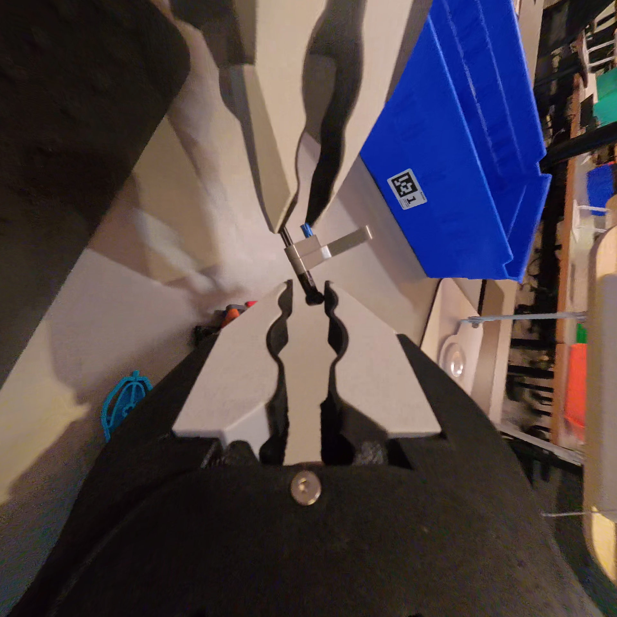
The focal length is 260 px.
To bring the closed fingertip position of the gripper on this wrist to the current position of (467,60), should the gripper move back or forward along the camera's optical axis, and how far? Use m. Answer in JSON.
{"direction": "forward", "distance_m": 0.161}

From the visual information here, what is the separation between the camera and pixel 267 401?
7.0 centimetres

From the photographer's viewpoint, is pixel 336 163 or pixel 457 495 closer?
pixel 457 495

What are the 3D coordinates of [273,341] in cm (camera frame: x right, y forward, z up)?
(-1.3, 9.8, -1.2)

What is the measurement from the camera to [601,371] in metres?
0.239

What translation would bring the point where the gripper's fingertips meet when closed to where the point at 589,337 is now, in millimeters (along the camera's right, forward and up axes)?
(273, 100, -43)

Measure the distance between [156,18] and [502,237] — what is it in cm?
31.1

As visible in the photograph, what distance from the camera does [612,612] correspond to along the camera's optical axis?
770mm

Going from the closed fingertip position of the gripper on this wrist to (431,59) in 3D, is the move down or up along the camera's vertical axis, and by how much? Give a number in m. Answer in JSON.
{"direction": "up", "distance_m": 0.162}

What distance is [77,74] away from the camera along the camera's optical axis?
0.130 meters

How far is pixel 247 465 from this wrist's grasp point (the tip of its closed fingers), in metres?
0.109

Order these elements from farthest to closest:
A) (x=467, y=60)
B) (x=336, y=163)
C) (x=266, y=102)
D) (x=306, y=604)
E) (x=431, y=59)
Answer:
(x=467, y=60) → (x=431, y=59) → (x=336, y=163) → (x=266, y=102) → (x=306, y=604)

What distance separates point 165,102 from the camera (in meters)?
0.164

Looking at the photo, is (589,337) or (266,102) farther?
(589,337)

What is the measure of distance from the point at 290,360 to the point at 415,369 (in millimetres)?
153

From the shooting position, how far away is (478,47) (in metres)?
0.302

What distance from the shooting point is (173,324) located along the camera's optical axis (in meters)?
0.170

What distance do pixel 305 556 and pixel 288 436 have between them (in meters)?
0.194

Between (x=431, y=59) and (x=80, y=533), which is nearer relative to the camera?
(x=80, y=533)

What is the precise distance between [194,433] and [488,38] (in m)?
0.469

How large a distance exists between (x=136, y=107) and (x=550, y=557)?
0.235 metres

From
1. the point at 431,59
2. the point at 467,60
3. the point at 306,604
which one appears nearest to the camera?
the point at 306,604

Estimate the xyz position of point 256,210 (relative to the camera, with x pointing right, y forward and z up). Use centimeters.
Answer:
(-4.1, 20.8, 7.9)

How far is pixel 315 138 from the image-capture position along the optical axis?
135mm

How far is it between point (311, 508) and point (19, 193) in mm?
173

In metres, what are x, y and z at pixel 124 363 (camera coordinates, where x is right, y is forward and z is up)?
(-0.109, 0.154, -0.033)

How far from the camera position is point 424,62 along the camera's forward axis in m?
0.188
